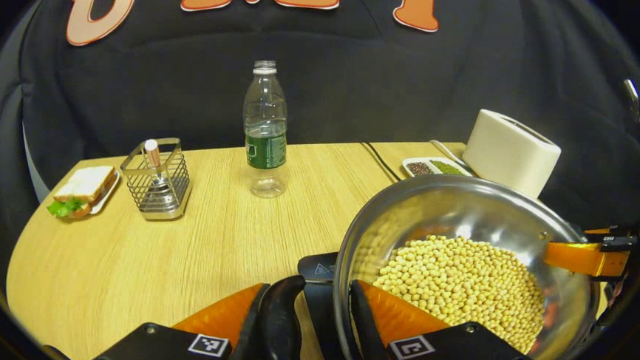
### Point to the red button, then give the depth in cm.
This photo doesn't show any red button.

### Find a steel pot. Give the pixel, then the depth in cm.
(451, 208), 23 centimeters

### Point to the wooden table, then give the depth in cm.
(134, 261), 24 centimeters

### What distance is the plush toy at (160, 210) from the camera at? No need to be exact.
I can't find the plush toy in this picture.

